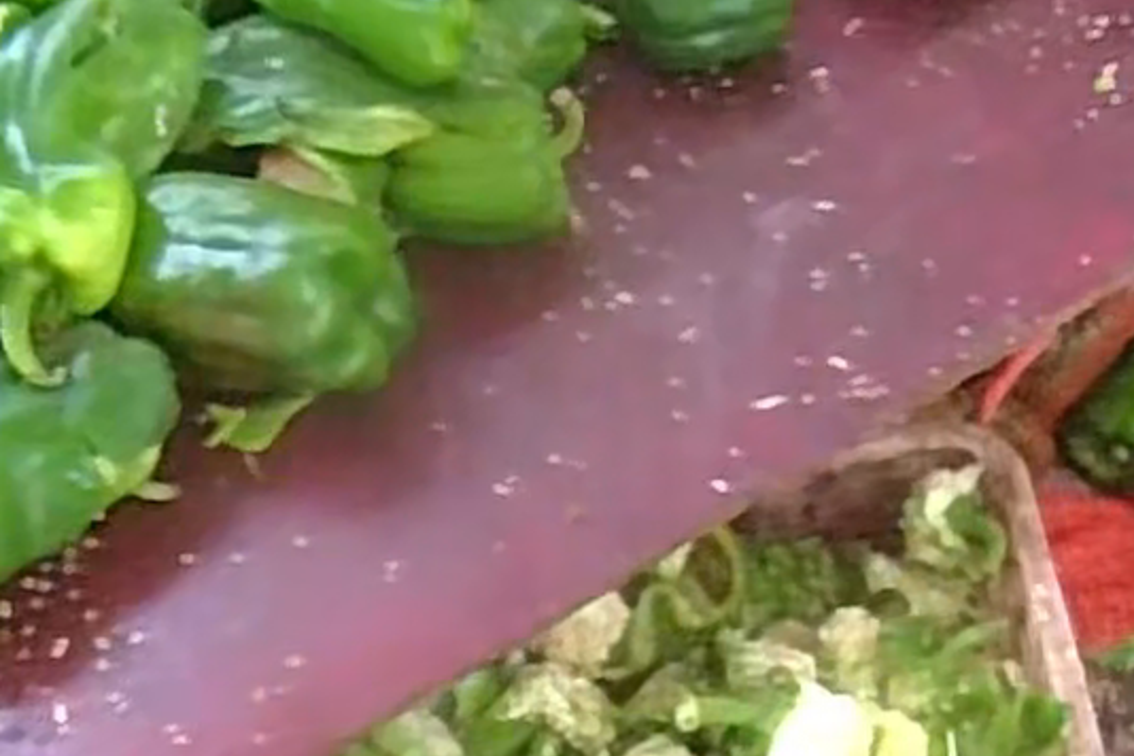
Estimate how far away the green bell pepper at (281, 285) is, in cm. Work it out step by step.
Edges: (111, 303), (415, 303)
Actual size: about 13.4 cm
Size in pixels = 415 - 111 = 304 px
Focal length: about 1500 px
Depth = focal length * actual size / size in pixels = 1500 * 13.4 / 304 = 66.1 cm
